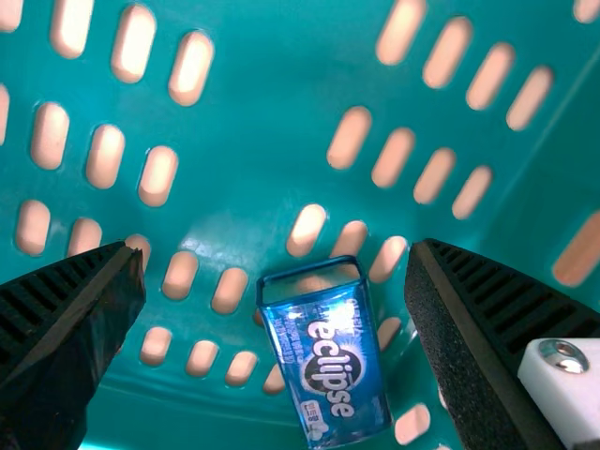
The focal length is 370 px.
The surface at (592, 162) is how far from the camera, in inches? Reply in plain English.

Close to 4.6 inches.

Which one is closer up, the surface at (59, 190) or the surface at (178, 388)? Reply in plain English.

the surface at (59, 190)

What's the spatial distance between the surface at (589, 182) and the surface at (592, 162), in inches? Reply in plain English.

Approximately 0.3 inches.

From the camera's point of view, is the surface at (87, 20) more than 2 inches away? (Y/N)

Y.

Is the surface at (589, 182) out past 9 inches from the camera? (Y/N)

N.

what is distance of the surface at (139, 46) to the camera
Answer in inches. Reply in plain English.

Around 4.4 inches.

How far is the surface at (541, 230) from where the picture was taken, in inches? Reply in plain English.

5.0 inches or so.

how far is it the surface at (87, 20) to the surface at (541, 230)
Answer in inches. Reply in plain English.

I get 6.4 inches.

